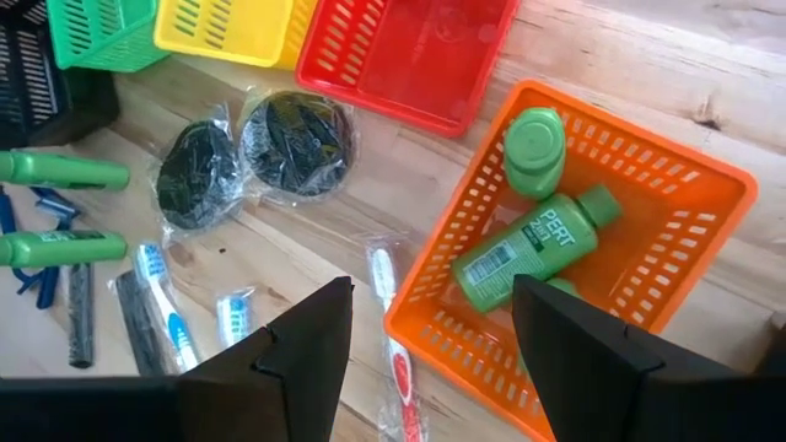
Input: Which direction, left or right, aligns the end effector with the stubby green bottle located at <31, 249>?
Output: Left.
Input: Where does the orange basket located at <685, 195> sit laterally compared with the fingertips? I need it in cm.
Output: Right 13.2 centimeters.
Input: Teleop check — nudging the hand 7 centimeters forward, would it still be short of the orange basket located at <685, 195>?
Output: Yes.
Input: fingertips to the stubby green bottle located at <31, 249>, forward component along the tool axis only? I need it in cm.
Output: 18.1 centimeters.
